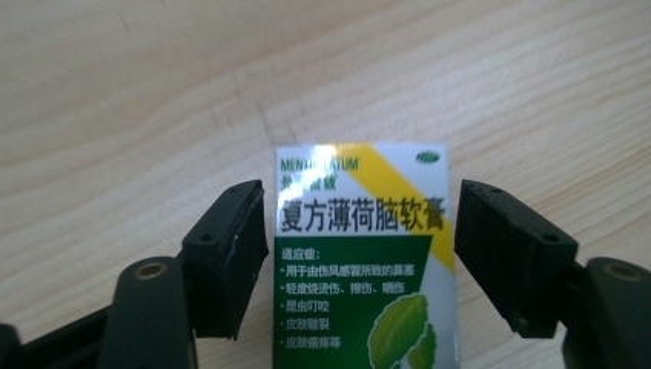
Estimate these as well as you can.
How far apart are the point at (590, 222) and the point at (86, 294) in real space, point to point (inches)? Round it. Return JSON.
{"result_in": 8}
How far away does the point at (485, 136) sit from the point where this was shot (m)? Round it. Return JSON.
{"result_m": 0.14}
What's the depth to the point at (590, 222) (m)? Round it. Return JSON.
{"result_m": 0.13}
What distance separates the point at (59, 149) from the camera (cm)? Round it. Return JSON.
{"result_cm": 14}
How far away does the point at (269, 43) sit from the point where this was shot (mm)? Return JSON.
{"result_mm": 144}
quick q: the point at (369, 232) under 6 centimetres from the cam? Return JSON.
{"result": false}
